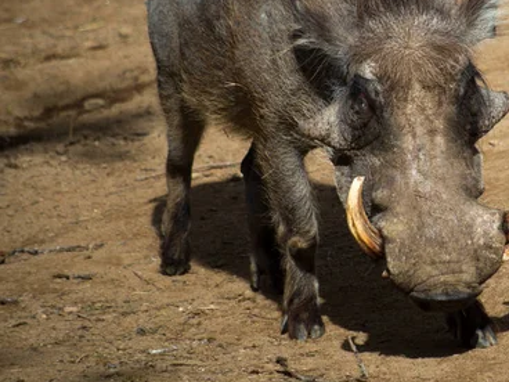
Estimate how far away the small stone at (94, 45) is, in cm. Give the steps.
Edge pixels: (84, 45), (108, 45)
Actual span ≈ 20.7 cm
Span in pixels = 108 − 84 = 24 px
Focal length ≈ 2140 px
Distance = focal length × actual span / span in pixels = 2140 × 20.7 / 24 = 1845.8 cm
